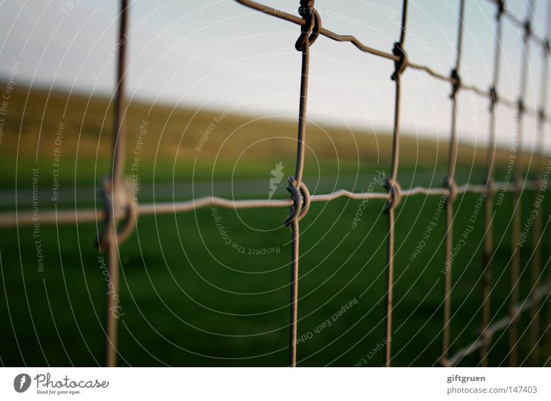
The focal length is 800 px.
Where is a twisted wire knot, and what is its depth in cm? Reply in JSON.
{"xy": [112, 209], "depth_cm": 23.4}
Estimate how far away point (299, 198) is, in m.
0.323
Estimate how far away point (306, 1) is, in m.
0.325
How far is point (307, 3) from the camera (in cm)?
32.5
